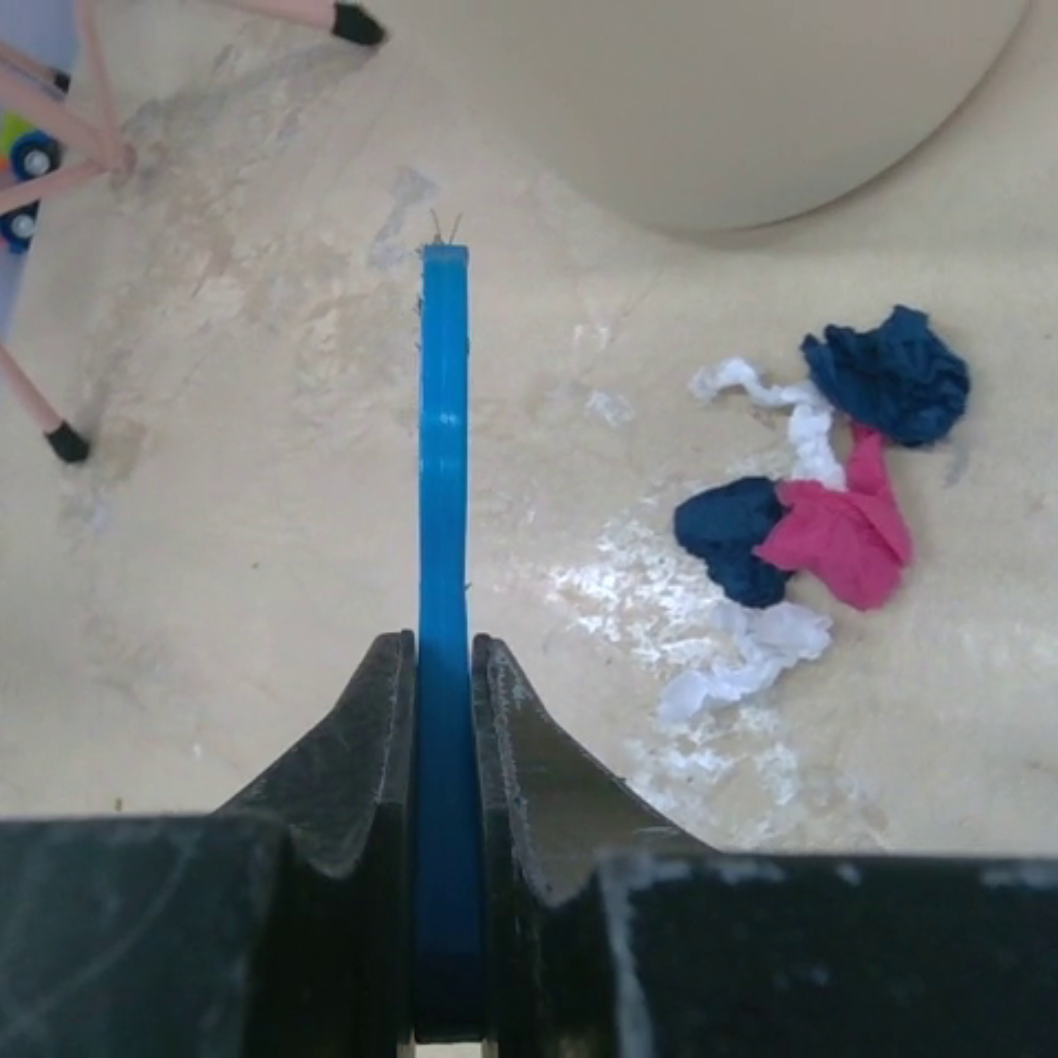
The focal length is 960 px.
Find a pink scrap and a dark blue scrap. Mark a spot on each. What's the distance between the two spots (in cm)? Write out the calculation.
Pink scrap: at (838, 538), depth ≈ 32.1 cm
Dark blue scrap: at (889, 375), depth ≈ 33.5 cm
Gap in the image plane ≈ 6.2 cm
Depth gap = 33.5 − 32.1 = 1.4 cm
Total distance = √(gap in the image plane² + depth gap²) = √(6.2² + 1.4²) = 6.4 cm
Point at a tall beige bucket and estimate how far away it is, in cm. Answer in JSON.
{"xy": [715, 111], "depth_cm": 29.8}
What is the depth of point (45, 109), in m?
0.56
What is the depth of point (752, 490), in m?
0.36
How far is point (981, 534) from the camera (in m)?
0.32
